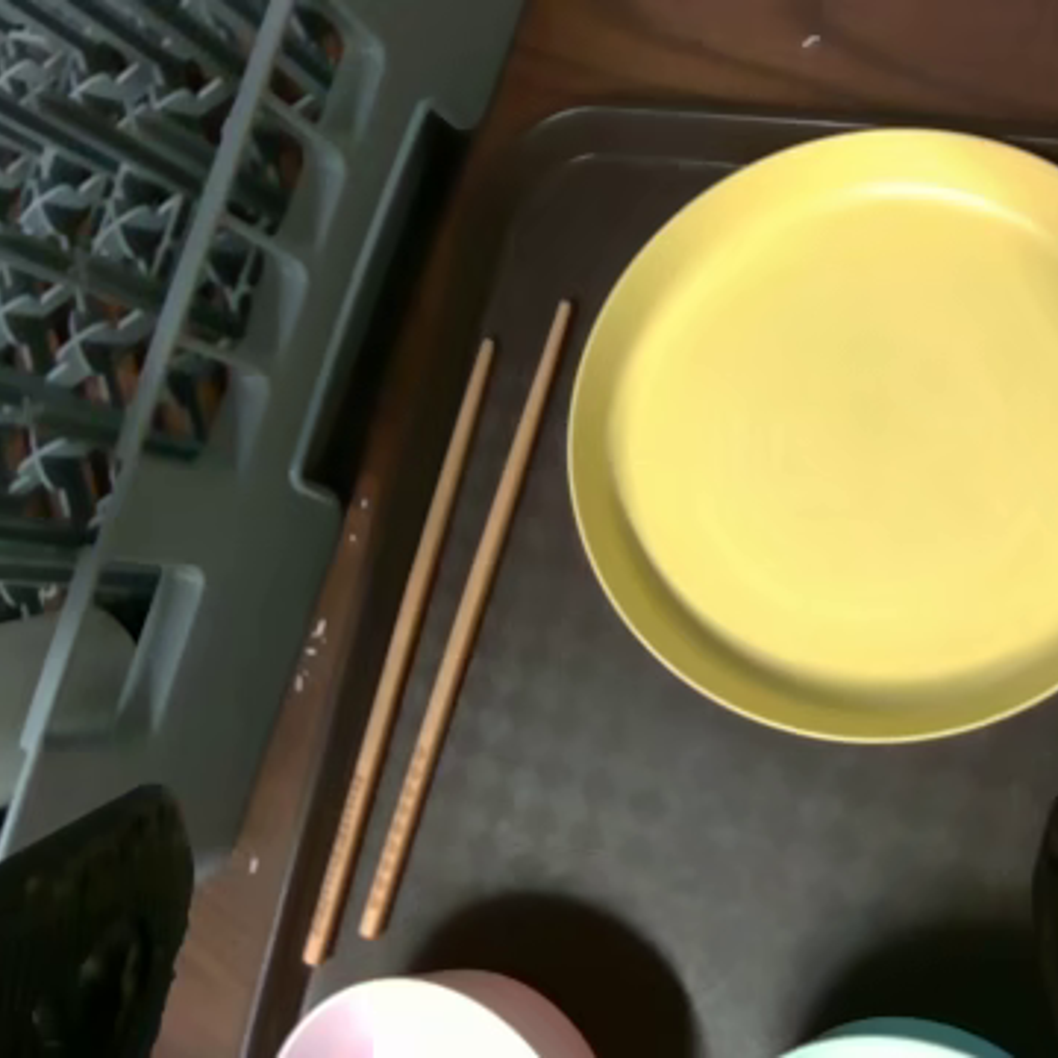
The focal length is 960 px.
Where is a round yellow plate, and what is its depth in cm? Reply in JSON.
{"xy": [891, 409], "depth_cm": 29.9}
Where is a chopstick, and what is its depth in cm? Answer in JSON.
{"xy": [404, 827], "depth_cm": 34.4}
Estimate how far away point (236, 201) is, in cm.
29.8
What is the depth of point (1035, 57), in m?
0.30
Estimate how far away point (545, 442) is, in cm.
34.5
